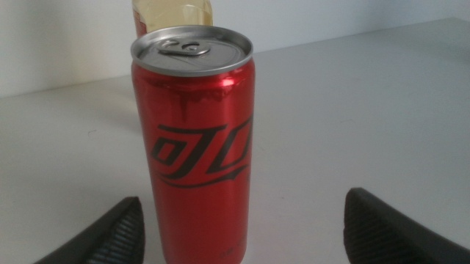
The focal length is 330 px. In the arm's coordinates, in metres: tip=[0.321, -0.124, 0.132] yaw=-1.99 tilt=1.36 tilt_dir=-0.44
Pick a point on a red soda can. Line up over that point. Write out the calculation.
Red soda can: at (193, 65)
Spot straight below the gripper: below the image
Gap right in the image ≈ -0.022 m
Gap up in the image ≈ 0.039 m
Image right, in the arm's axes = (cos(yaw), sin(yaw)) = (cos(-1.99), sin(-1.99)) = (-0.407, -0.913)
Image up, in the arm's axes = (-sin(yaw), cos(yaw)) = (0.913, -0.407)
Move = gap right * image right + gap up * image up = -0.022 * (-0.407, -0.913) + 0.039 * (0.913, -0.407) = (0.045, 0.004) m
Goal = tip + move = (0.321, -0.124) + (0.045, 0.004) = (0.366, -0.120) m
Distance to move = sqrt(0.045^2 + 0.004^2) = 0.045 m
Lined up already (within 0.02 m)? 0.045 >= 0.02, so no
